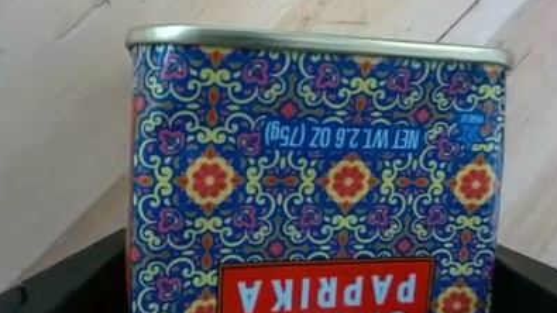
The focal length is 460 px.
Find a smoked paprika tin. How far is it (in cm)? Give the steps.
Pixel: (317, 140)
Endpoints: (130, 219), (497, 219)
Span in the image = 497 - 130 = 367 px
Physical span ≈ 5.9 cm
Distance = focal length × physical span / span in the image = 460 × 5.9 / 367 = 7.4 cm
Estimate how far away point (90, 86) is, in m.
0.10
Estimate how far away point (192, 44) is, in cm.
6.2
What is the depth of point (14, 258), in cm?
9.8
